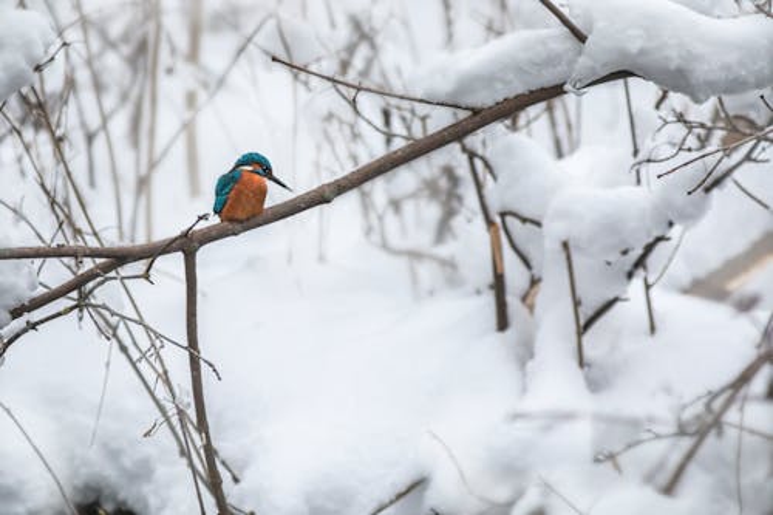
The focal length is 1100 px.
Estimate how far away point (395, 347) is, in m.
2.492
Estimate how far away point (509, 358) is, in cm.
237.7
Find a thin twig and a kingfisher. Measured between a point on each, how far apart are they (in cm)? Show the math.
Thin twig: pixel (198, 381), depth ~ 190.4 cm
Kingfisher: pixel (245, 187), depth ~ 181.5 cm
Gap in the image plane ~ 34.0 cm
Depth gap = 190.4 - 181.5 = 8.9 cm
Straight-line distance = sqrt(gap in the image plane**2 + depth gap**2) = sqrt(34.0**2 + 8.9**2) = 35.1 cm
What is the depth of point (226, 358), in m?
2.513
